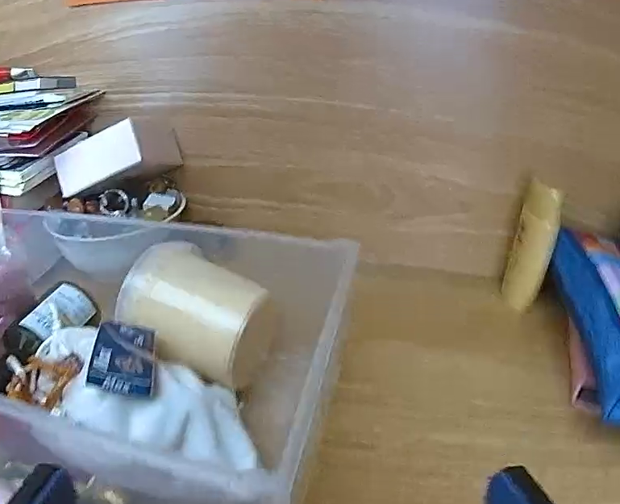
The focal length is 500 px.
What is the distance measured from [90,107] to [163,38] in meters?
0.084

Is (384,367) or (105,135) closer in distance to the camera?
(384,367)

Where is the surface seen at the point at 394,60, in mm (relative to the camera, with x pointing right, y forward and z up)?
(61, 337, 139)

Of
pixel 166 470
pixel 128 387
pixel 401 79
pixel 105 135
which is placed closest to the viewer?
pixel 166 470

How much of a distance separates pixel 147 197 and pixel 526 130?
0.928 feet

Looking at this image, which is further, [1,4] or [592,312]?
[1,4]

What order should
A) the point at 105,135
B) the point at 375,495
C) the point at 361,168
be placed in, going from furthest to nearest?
the point at 361,168, the point at 105,135, the point at 375,495

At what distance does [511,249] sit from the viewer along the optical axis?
38.5 cm

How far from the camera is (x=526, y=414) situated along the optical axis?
0.260 metres

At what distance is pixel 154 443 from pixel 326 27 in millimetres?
292

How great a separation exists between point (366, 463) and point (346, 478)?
0.046ft

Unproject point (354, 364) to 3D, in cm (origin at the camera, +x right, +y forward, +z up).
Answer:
(2.7, 29.2, -6.7)

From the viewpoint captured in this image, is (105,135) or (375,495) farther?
(105,135)

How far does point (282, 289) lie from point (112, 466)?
0.507 feet

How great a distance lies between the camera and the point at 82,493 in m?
0.167

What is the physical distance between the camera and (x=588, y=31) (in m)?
0.300

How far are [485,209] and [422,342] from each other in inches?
5.06

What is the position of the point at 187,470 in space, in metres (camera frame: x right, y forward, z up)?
(-0.036, 0.132, -0.063)

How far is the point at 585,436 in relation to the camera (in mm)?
245

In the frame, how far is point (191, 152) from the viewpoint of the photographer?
0.384 meters

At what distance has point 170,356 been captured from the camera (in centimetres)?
22.1

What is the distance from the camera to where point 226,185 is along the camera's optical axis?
394 mm

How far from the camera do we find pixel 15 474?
6.89 inches
